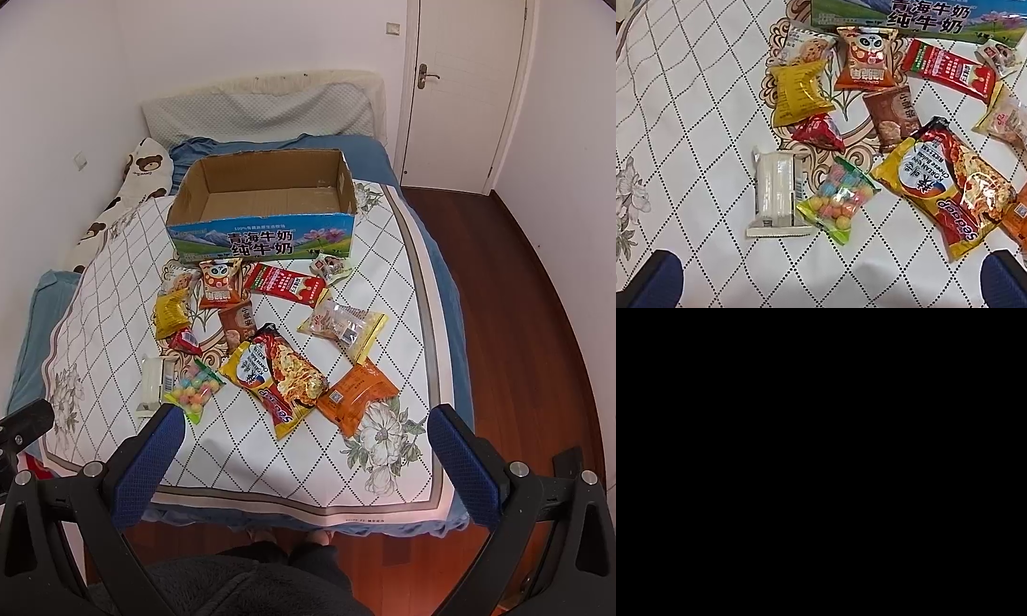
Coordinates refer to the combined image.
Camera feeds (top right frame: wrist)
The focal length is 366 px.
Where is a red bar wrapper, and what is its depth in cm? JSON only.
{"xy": [949, 67], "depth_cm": 49.5}
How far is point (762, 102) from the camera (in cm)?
49.5
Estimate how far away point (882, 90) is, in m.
0.50
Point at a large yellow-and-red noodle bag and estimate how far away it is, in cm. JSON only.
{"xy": [946, 189], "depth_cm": 42.7}
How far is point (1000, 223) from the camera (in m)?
0.43
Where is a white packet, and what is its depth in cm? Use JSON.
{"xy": [777, 191], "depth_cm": 43.9}
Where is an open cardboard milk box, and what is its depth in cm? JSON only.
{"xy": [923, 13], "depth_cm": 45.4}
